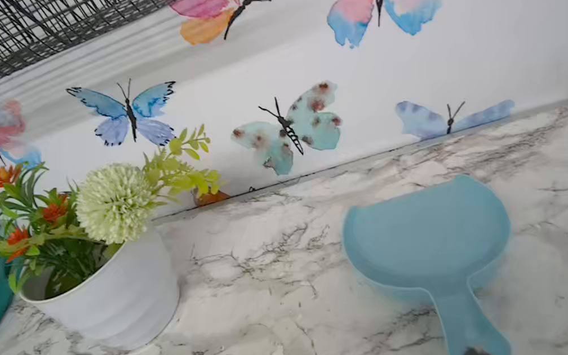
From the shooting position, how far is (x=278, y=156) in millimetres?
522

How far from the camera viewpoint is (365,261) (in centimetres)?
36.4

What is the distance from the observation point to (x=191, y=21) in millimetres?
420

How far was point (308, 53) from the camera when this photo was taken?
439 mm

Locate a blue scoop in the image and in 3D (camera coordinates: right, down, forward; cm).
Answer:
[427, 236], at (13.3, 5.0, 36.0)

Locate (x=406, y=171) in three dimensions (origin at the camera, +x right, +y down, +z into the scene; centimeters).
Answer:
(14.1, -0.8, 44.5)

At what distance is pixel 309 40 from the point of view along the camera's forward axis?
1.414 feet

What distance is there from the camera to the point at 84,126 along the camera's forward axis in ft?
1.649

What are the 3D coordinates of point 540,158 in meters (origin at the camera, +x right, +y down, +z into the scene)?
(0.256, -0.019, 0.391)

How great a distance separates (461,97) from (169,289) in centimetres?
39.6

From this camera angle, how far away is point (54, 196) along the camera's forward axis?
1.137 ft

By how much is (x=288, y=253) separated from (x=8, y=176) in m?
0.280

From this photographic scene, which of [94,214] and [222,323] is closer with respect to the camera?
[94,214]

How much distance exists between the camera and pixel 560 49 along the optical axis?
42.6 centimetres

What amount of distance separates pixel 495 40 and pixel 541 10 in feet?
0.157

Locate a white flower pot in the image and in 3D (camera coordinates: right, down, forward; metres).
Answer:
(112,296), at (-0.153, 0.098, 0.335)

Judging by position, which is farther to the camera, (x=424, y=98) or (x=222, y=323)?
(x=424, y=98)

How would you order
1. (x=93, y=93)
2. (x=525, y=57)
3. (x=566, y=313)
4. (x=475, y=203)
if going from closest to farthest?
1. (x=566, y=313)
2. (x=475, y=203)
3. (x=525, y=57)
4. (x=93, y=93)

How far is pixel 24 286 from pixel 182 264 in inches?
6.63
